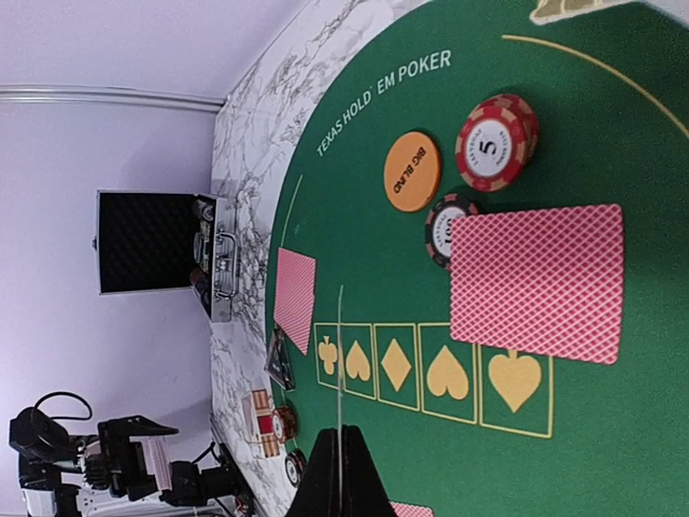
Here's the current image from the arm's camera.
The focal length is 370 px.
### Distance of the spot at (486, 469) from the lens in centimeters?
16.4

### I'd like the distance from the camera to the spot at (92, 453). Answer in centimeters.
32.9

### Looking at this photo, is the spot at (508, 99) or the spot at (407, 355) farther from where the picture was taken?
spot at (407, 355)

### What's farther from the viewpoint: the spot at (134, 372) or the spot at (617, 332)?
spot at (134, 372)

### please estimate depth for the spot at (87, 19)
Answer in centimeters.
36.4

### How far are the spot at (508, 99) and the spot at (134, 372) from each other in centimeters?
85.6

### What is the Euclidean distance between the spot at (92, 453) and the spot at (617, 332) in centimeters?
49.5

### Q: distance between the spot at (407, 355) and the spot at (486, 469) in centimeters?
8.6

